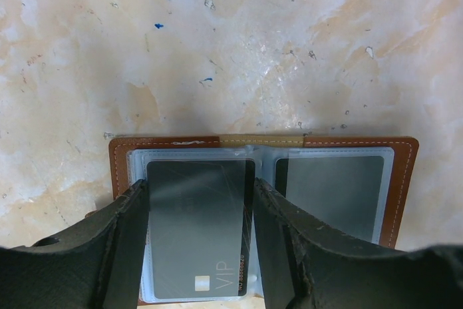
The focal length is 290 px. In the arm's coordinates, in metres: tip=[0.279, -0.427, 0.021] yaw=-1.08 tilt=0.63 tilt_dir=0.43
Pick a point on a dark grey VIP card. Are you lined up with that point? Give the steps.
Dark grey VIP card: pixel (199, 222)
Going straight down, the gripper lands at: (201, 186)
Error right in the picture ~ -0.001 m
Error up in the picture ~ -0.019 m
Picture right, in the arm's axes = (cos(yaw), sin(yaw)) = (cos(-1.08), sin(-1.08)) = (0.471, -0.882)
Picture up, in the arm's axes = (-sin(yaw), cos(yaw)) = (0.882, 0.471)
Move = error right * picture right + error up * picture up = -0.001 * (0.471, -0.882) + (-0.019) * (0.882, 0.471) = (-0.017, -0.008) m
New position = tip + move = (0.279, -0.427) + (-0.017, -0.008) = (0.262, -0.435) m
Distance to move = sqrt((-0.017)**2 + (-0.008)**2) = 0.019 m
Lined up (within 0.02 m)? 0.019 < 0.02, so yes
